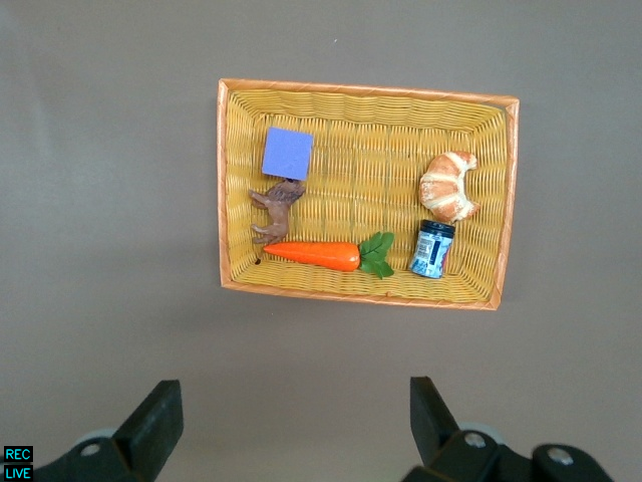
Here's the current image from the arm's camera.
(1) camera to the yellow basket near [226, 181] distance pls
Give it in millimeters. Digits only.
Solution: 523
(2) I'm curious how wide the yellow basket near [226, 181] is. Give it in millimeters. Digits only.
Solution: 393
